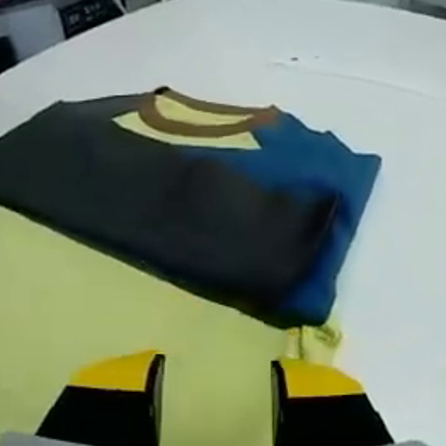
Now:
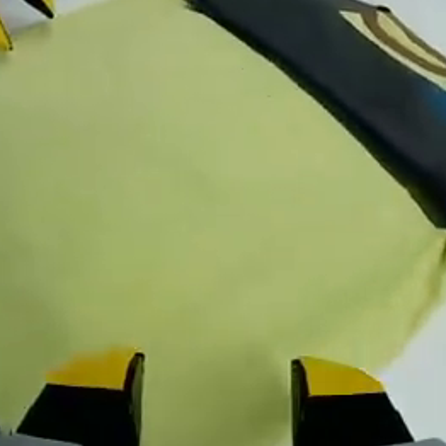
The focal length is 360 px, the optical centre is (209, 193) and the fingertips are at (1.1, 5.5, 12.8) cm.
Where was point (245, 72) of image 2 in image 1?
[34, 250]
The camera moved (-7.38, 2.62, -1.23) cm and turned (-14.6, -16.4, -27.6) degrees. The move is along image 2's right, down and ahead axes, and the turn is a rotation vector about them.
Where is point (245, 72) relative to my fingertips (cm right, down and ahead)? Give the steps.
Same point in image 1: (34, 250)
Lens distortion: too large to triangulate
Depth ≈ 24.4 cm
Right of the camera ≈ 2.5 cm
Down from the camera ≈ -8.6 cm
From the fingertips = (right, down, depth) − fingertips = (2.5, -8.6, 24.4) − (1.1, 5.5, 12.8) = (1.4, -14.1, 11.6) cm
Between the fingers? no
